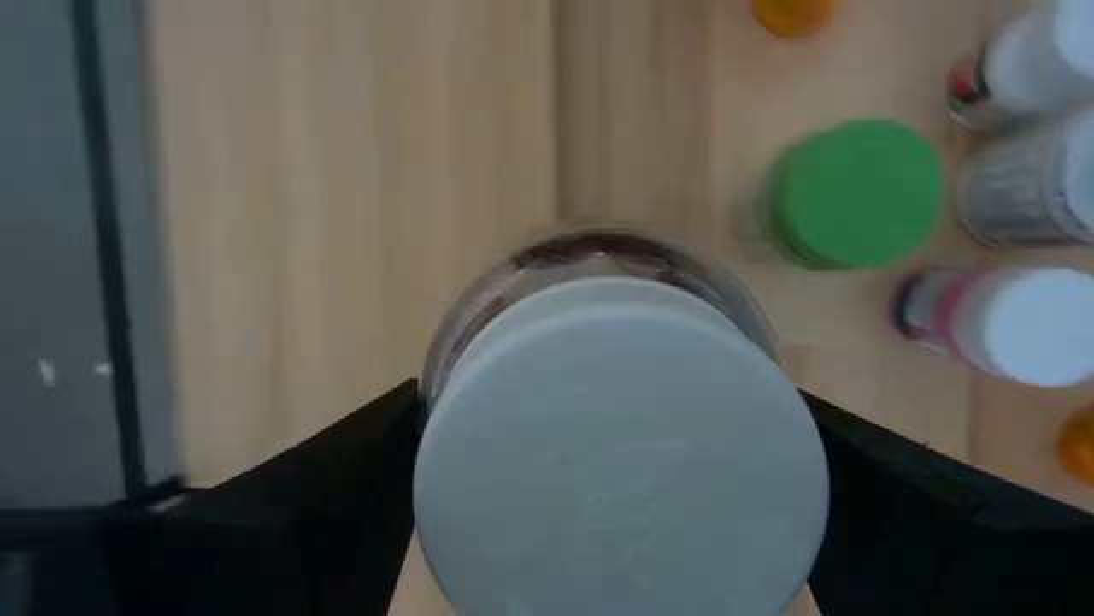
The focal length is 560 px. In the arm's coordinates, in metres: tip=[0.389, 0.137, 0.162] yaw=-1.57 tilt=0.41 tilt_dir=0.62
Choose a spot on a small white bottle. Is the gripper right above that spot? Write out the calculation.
Small white bottle: at (1023, 79)
Going straight down, the gripper lands at: (601, 410)
Error right in the picture ≈ 0.132 m
Error up in the picture ≈ 0.101 m
Picture right, in the arm's axes = (cos(yaw), sin(yaw)) = (cos(-1.57), sin(-1.57)) = (0.001, -1.000)
Picture up, in the arm's axes = (-sin(yaw), cos(yaw)) = (1.000, 0.001)
Move = error right · picture right + error up · picture up = 0.132 · (0.001, -1.000) + 0.101 · (1.000, 0.001) = (0.101, -0.132) m
New position = tip + move = (0.389, 0.137) + (0.101, -0.132) = (0.490, 0.005) m
Length of the move = √(0.101² + (-0.132)²) = 0.166 m
Lined up (within 0.02 m)? 0.166 ≥ 0.02, so no
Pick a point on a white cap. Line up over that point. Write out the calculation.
White cap: at (621, 476)
Going straight down, the gripper lands at: (601, 410)
Error right in the picture ≈ 0.009 m
Error up in the picture ≈ -0.001 m
Picture right, in the arm's axes = (cos(yaw), sin(yaw)) = (cos(-1.57), sin(-1.57)) = (0.001, -1.000)
Picture up, in the arm's axes = (-sin(yaw), cos(yaw)) = (1.000, 0.001)
Move = error right · picture right + error up · picture up = 0.009 · (0.001, -1.000) + (-0.001) · (1.000, 0.001) = (-0.001, -0.009) m
New position = tip + move = (0.389, 0.137) + (-0.001, -0.009) = (0.388, 0.128) m
Length of the move = √((-0.001)² + (-0.009)²) = 0.009 m
Lined up to begin with (within 0.02 m)? 0.009 < 0.02, so yes
